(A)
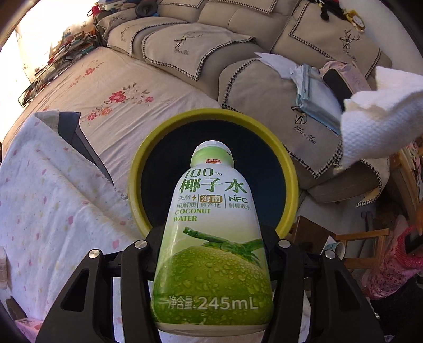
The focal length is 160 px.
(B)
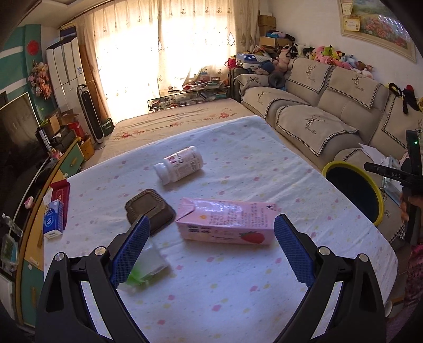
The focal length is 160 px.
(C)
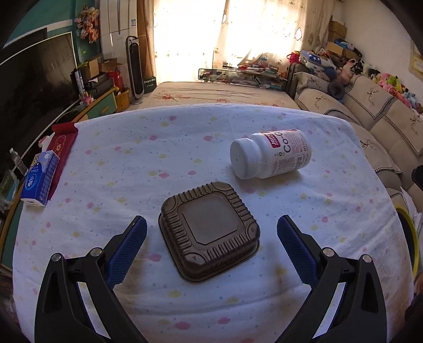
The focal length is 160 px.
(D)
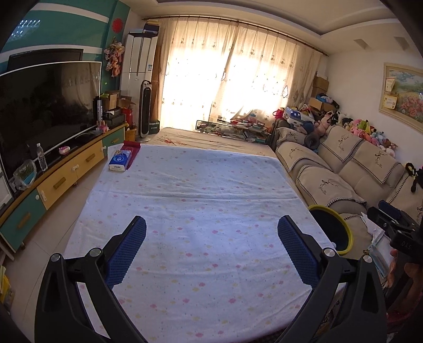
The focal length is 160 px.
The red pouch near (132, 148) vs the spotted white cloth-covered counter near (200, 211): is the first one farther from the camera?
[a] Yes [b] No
[a]
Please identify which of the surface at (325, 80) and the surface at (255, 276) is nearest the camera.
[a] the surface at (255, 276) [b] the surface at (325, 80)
[a]
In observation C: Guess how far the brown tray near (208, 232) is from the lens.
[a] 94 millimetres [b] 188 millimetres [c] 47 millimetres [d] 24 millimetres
[a]
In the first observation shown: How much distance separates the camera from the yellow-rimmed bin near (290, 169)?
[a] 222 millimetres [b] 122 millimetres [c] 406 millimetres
[a]
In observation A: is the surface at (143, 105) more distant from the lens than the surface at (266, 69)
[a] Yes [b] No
[a]
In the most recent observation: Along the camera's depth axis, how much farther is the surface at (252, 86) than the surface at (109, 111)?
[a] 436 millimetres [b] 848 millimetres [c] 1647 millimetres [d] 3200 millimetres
[b]
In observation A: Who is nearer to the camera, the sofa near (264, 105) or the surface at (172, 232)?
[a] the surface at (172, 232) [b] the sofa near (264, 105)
[a]
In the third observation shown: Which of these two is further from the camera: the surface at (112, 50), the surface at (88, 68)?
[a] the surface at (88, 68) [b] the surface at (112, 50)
[b]
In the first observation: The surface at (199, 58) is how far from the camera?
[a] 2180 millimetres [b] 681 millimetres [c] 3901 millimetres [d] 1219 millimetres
[b]
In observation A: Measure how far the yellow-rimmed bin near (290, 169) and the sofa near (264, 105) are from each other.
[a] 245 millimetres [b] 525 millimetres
[b]
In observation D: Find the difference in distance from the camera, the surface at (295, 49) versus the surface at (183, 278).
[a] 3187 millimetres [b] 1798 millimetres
[b]
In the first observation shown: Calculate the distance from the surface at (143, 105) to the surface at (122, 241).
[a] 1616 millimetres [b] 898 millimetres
[b]
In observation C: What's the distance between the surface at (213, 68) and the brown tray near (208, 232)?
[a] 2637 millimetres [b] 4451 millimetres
[a]
